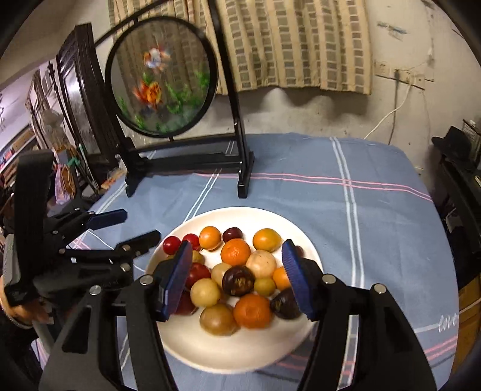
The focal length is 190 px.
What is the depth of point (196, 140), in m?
0.398
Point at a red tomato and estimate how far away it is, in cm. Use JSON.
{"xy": [171, 244], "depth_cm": 26.7}
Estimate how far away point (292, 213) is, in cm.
31.6
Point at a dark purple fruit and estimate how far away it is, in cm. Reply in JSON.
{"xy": [233, 232], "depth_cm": 28.2}
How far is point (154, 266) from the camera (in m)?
0.255
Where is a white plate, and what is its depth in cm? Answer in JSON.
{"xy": [248, 350], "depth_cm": 16.6}
